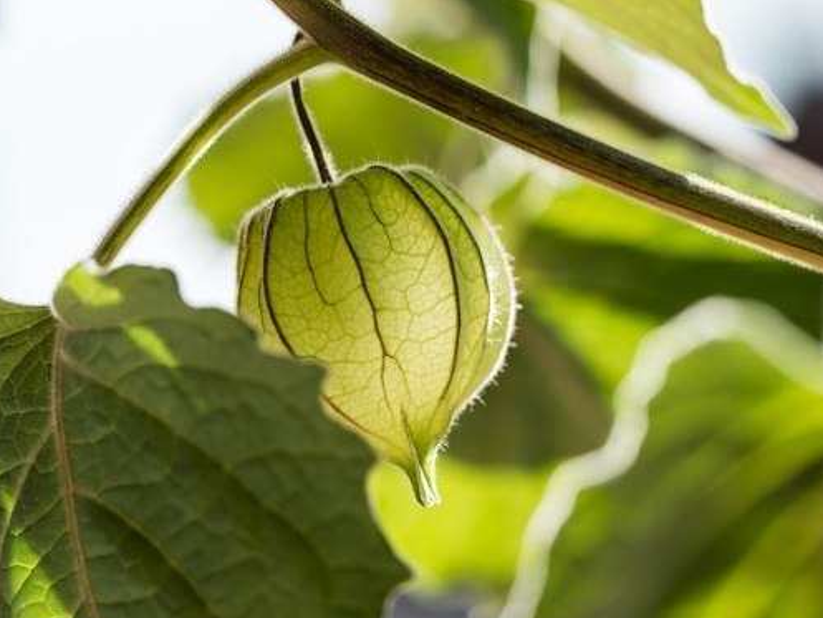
the hanging fruit vs point 517,219 nearer: The hanging fruit
direct distance point 434,554–the hanging fruit seen at 381,304: 149 mm
distance between point 669,438 and point 548,365: 113 mm
lens-to-point 548,365 distance: 441 mm
sensor-to-point 669,438 distance: 329 mm
